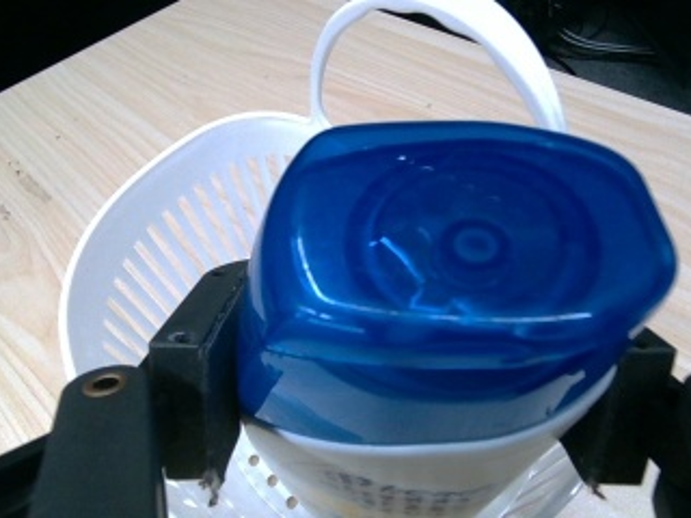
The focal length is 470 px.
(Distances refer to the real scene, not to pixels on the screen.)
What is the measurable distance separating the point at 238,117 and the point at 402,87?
0.650 feet

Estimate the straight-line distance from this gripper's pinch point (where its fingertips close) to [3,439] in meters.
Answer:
0.21

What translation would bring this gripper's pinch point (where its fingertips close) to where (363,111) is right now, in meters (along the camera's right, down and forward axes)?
(0.005, -0.112, 0.215)

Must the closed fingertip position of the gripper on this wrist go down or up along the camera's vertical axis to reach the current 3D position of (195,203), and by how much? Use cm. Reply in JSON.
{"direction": "up", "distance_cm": 3.0}

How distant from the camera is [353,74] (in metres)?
0.35

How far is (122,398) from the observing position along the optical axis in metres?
0.06

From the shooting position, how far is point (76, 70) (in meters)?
0.40

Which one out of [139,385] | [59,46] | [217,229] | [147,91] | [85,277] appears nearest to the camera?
[139,385]

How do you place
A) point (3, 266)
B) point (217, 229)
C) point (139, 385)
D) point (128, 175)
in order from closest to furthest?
point (139, 385) → point (217, 229) → point (3, 266) → point (128, 175)

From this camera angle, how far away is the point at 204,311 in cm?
7.9

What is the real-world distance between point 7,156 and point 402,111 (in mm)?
287

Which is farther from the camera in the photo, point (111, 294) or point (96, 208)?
point (96, 208)

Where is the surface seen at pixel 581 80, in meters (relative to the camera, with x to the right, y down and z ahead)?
(0.163, -0.123, 0.324)

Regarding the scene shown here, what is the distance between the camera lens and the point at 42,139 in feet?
1.13

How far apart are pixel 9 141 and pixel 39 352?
0.20 meters

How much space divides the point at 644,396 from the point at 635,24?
1.52 meters

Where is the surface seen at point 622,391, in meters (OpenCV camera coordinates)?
(0.042, 0.020, 0.071)

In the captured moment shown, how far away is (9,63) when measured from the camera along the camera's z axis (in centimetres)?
56.6

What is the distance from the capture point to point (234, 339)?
7.9 centimetres

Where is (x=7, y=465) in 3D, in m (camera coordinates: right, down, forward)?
(-0.046, 0.028, 0.062)

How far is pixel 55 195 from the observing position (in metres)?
0.30

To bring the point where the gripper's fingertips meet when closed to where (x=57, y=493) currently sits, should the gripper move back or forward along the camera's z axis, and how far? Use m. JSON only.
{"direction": "back", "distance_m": 0.064}

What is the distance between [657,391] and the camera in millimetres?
72

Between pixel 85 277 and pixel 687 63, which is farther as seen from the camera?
pixel 687 63

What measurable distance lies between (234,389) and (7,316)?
9.47 inches

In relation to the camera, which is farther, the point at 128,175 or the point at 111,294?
the point at 128,175

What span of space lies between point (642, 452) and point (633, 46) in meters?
1.56
